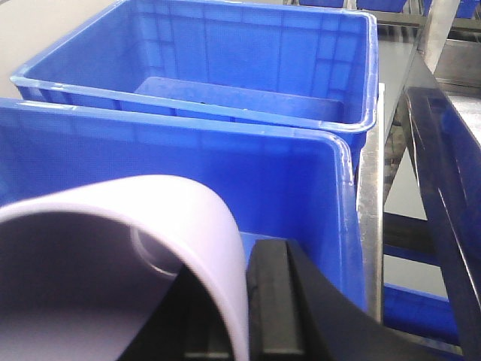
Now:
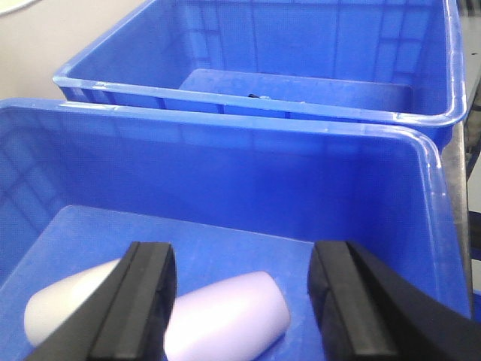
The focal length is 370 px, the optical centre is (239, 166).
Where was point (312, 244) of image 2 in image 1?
[252, 238]
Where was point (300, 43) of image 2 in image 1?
[247, 58]
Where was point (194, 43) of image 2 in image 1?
[149, 53]
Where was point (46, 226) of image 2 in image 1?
out of view
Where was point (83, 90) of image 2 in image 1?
[40, 90]
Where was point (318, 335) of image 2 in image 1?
hidden
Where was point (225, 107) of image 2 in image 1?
[177, 110]
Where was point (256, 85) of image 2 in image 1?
[207, 94]
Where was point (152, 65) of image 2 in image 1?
[108, 71]
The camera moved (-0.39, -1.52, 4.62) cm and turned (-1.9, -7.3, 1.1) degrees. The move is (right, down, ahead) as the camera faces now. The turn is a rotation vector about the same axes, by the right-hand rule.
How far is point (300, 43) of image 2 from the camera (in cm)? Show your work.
Match in image 1: (247, 58)
Lens distortion: small
Without the rotation = (247, 58) rotated by (1.9, 7.3, -1.1) degrees = (293, 43)
Disparity in x = 293 - 300 = -7 px, too small to triangulate
Estimated depth: about 60.7 cm
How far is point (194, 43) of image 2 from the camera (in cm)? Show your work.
Match in image 1: (149, 53)
Lens distortion: small
Without the rotation = (149, 53) rotated by (1.9, 7.3, -1.1) degrees = (195, 43)
Disparity in x = 195 - 194 = 1 px, too small to triangulate
Estimated depth: about 67.2 cm
